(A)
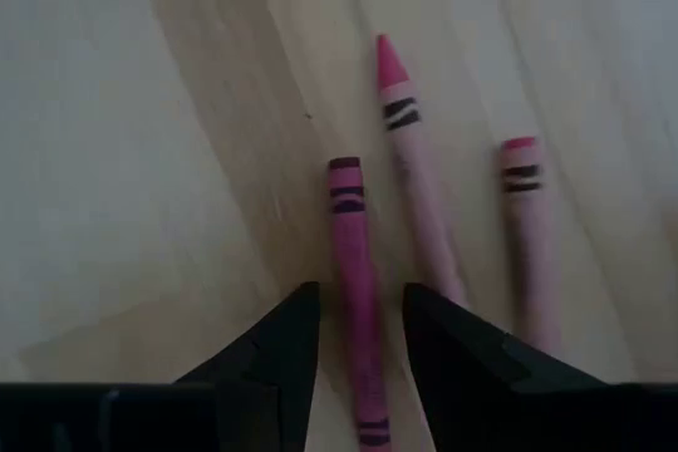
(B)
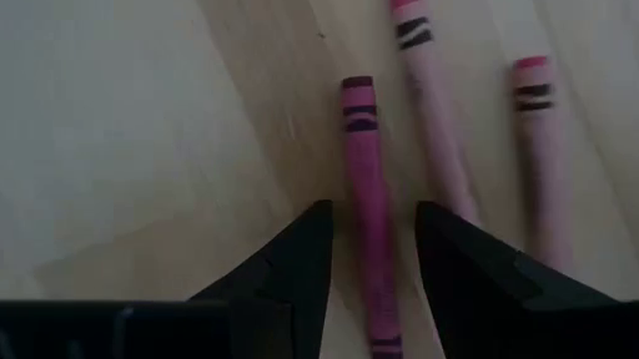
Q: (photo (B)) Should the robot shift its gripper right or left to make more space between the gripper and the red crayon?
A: left
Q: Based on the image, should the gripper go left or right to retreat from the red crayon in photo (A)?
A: left
